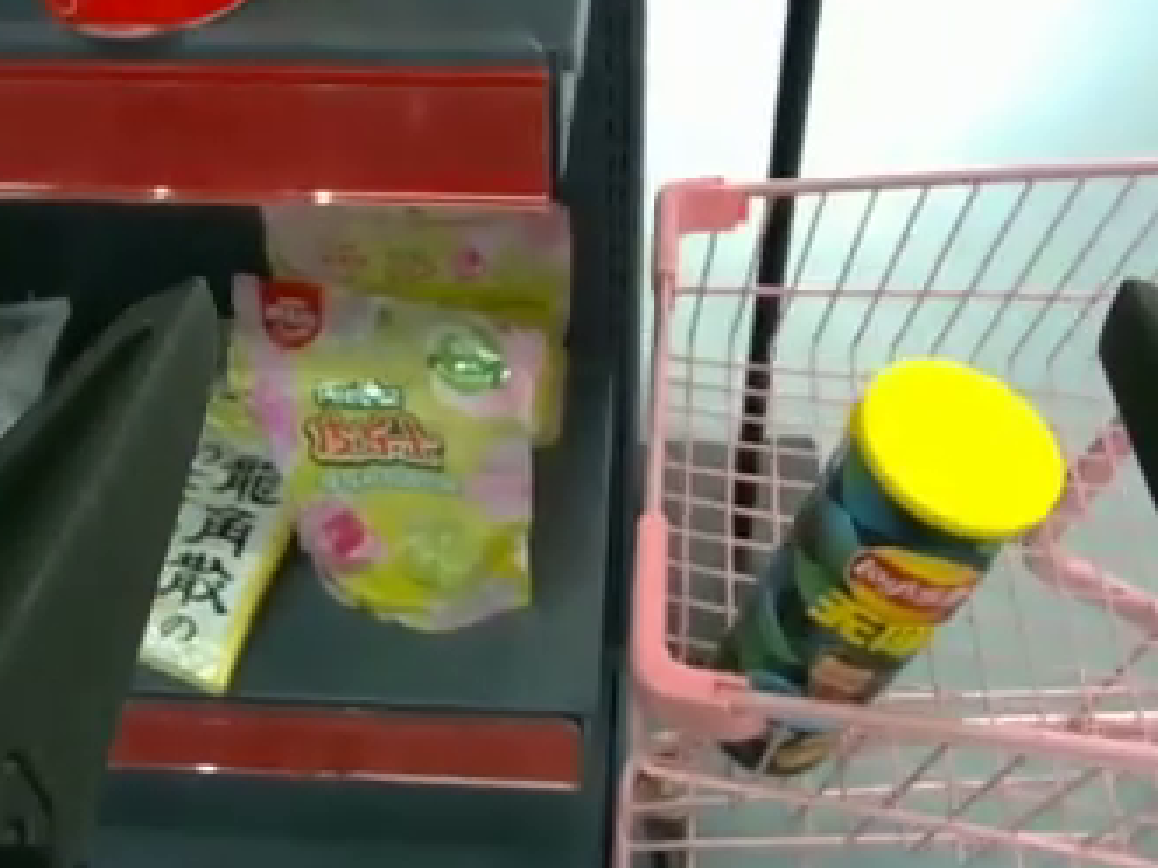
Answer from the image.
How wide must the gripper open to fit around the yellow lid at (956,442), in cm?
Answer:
About 6.8 cm across.
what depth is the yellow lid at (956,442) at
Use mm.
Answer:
It's roughly 375 mm from the lens.
